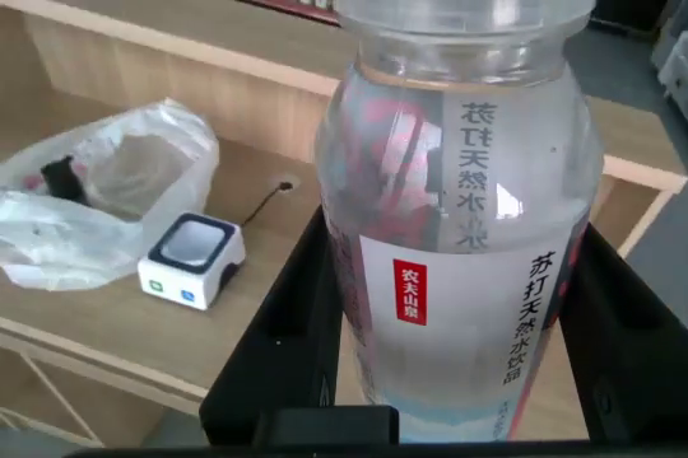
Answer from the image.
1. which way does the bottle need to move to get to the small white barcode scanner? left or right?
Left.
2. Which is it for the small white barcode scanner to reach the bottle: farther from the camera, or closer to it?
Closer.
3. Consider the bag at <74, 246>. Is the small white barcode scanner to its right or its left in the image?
Right.
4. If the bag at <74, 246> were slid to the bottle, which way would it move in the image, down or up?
Up.
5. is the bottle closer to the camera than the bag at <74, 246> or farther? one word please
Closer.
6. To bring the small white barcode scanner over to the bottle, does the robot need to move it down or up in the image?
Up.
